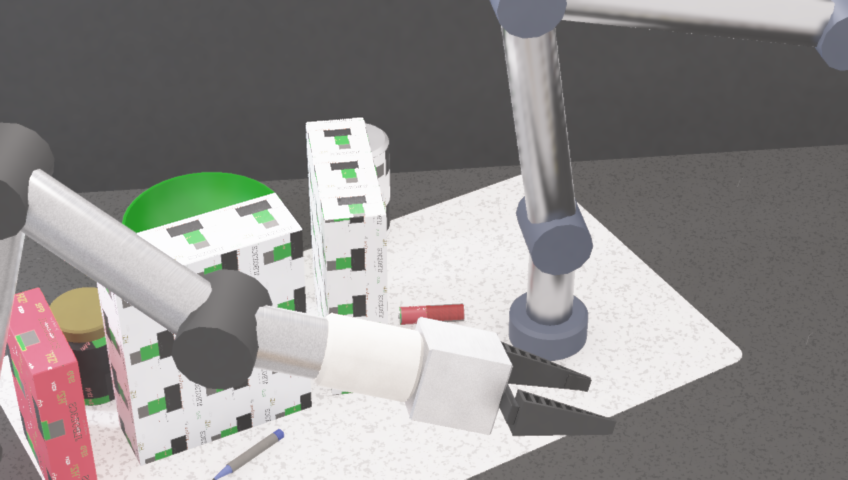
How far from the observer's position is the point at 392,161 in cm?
215.8

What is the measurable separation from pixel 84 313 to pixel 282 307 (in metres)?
0.194

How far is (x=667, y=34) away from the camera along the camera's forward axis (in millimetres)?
2085

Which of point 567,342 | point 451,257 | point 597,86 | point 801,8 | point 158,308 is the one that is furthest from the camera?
point 597,86

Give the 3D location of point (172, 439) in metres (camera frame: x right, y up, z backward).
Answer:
(-0.229, -0.182, -1.512)

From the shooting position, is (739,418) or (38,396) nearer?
(38,396)

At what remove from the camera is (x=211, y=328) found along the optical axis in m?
1.113

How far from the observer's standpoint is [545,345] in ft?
5.277

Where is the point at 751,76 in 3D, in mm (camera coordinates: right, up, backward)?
(422, 210, -2138)

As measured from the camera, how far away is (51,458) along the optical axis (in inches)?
56.31

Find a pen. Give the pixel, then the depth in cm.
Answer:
(251, 453), 151.3 cm

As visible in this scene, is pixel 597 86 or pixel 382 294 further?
pixel 597 86

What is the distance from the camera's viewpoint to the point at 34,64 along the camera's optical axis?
201.3 centimetres

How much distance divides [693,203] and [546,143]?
402 millimetres

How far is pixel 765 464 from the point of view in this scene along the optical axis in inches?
59.69

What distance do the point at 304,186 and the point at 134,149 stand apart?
34.4 centimetres

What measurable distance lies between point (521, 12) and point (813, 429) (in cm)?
49.4

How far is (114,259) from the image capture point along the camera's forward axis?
1138mm
